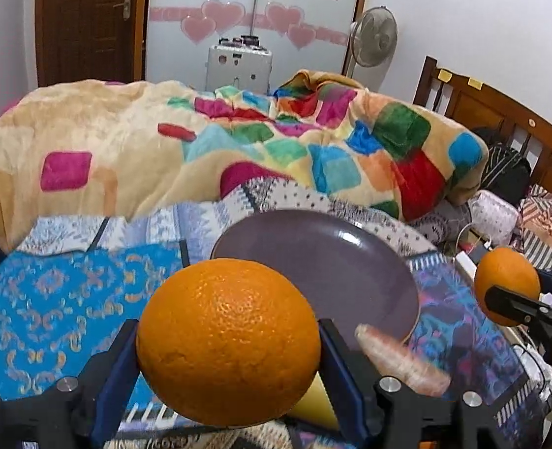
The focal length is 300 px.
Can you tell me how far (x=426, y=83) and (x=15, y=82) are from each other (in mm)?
2783

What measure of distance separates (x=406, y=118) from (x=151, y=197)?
626mm

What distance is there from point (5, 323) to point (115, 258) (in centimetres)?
12.3

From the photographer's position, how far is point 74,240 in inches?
12.09

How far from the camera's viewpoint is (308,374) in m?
0.086

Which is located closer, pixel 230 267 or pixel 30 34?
pixel 230 267

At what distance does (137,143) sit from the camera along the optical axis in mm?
475

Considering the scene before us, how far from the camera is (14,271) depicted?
0.210 meters

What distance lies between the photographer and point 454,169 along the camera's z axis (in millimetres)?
600

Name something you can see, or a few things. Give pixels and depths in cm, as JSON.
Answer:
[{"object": "purple plate", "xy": [352, 264], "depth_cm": 30.0}, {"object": "bed", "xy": [43, 292], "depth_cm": 19.8}]

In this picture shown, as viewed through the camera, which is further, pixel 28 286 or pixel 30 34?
pixel 30 34

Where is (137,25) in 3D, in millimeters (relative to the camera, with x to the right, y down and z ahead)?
(-774, -1229, 1396)

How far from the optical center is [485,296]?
6.89 inches

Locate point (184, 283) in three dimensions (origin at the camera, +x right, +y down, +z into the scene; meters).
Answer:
(-0.028, 0.018, 0.088)

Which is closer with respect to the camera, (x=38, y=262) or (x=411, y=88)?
(x=38, y=262)

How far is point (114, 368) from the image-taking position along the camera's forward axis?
68 millimetres

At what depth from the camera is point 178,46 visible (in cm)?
161.2

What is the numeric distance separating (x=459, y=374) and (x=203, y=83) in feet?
6.617
